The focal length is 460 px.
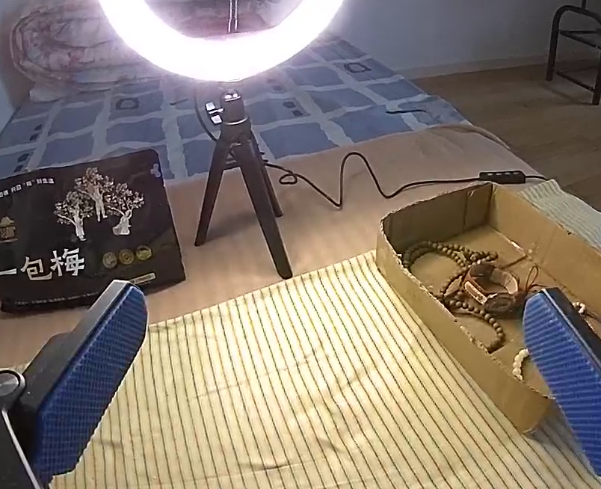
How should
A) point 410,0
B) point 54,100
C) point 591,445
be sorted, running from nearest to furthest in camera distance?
point 591,445 → point 54,100 → point 410,0

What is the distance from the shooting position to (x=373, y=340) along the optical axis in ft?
1.396

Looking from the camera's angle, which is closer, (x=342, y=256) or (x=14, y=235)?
(x=14, y=235)

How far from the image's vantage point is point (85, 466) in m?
0.326

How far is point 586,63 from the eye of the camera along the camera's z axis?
193.2cm

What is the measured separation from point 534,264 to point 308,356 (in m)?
0.271

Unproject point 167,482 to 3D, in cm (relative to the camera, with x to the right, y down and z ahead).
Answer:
(-10.5, 19.3, 32.2)

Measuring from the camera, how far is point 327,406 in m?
0.375

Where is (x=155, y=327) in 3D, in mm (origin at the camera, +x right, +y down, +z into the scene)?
(-146, 87, 448)

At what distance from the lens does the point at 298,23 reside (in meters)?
0.408

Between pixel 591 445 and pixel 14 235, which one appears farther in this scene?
pixel 14 235

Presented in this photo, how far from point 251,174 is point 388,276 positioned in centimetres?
17.7

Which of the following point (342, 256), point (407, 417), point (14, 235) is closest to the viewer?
point (407, 417)

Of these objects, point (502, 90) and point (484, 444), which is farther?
point (502, 90)

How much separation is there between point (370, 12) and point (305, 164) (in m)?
1.272

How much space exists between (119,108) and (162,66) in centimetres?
69.2

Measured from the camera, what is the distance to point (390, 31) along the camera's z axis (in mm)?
1722

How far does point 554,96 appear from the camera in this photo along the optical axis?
1.681 m

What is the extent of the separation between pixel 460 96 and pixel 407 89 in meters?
0.898

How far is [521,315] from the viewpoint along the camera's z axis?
421 millimetres

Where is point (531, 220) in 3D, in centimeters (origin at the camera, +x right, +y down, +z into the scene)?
(25.5, -1.9, 46.7)

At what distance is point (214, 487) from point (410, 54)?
1.878 m

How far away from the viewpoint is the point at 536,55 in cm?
197.7
